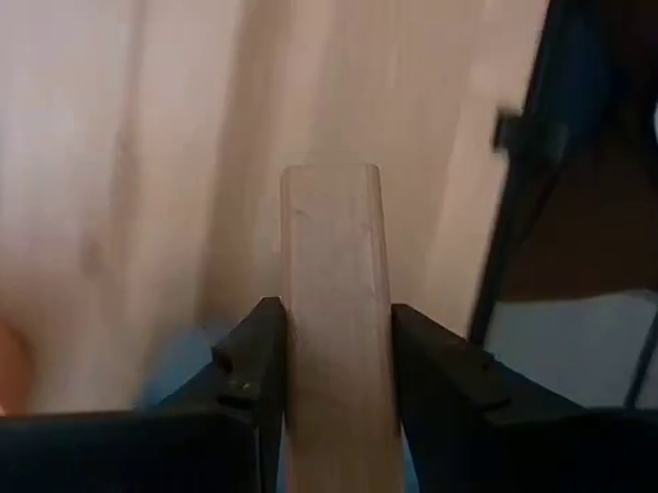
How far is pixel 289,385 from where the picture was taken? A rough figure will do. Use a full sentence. The depth of pixel 289,385 is 9 centimetres.
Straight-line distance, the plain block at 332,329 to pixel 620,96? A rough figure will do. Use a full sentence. A straight line from the plain block at 332,329 to pixel 620,96 would be 34 centimetres long.
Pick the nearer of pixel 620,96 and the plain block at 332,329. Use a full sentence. Depth-wise, of pixel 620,96 and the plain block at 332,329, the nearer is the plain block at 332,329.
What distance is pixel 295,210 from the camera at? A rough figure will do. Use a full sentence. From the viewpoint of this photo, pixel 295,210 is 10 centimetres away.
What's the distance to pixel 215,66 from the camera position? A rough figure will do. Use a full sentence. The z-distance from the camera to pixel 215,66 is 21 centimetres.
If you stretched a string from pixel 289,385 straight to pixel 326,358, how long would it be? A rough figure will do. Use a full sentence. The vector from pixel 289,385 to pixel 326,358 has a length of 1 centimetre.
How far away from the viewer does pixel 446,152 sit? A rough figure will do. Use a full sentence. Seen from the camera, pixel 446,152 lies at a depth of 28 centimetres.
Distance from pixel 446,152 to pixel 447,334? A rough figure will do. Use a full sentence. Pixel 446,152 lies at a distance from pixel 447,334 of about 21 centimetres.
